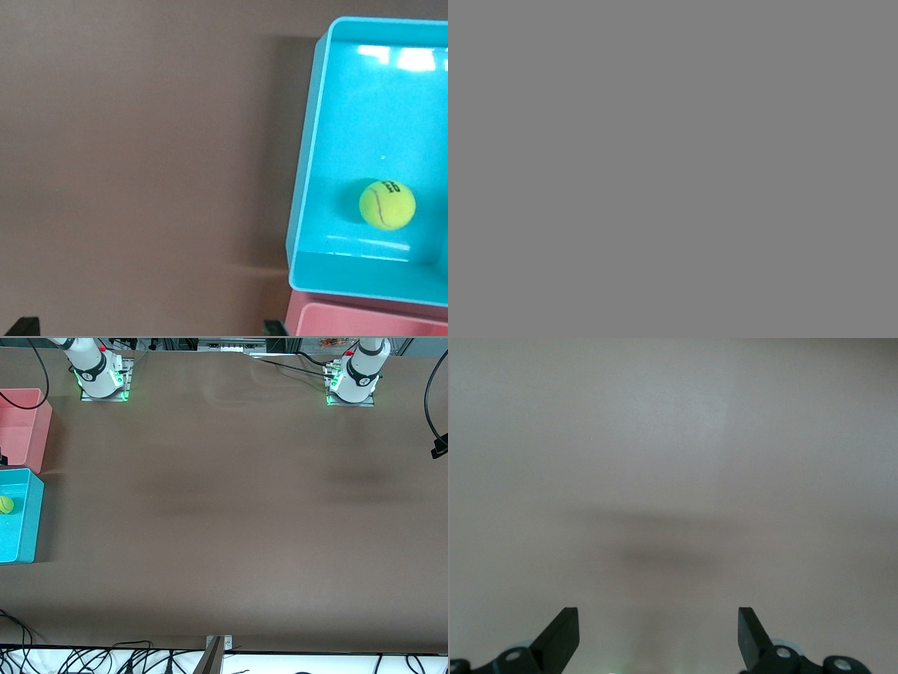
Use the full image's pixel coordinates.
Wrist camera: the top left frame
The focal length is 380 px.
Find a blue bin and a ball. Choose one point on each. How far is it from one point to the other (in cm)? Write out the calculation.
Blue bin: pixel (303, 179), depth: about 45.6 cm
Ball: pixel (387, 205), depth: about 47.3 cm
Difference in the image plane: about 11.6 cm
Depth difference = 47.3 - 45.6 = 1.7 cm
Total distance = sqrt(difference in the image plane^2 + depth difference^2) = sqrt(11.6^2 + 1.7^2) = 11.7 cm
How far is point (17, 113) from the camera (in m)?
0.55
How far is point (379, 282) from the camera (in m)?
0.49
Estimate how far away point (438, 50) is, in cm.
47.1
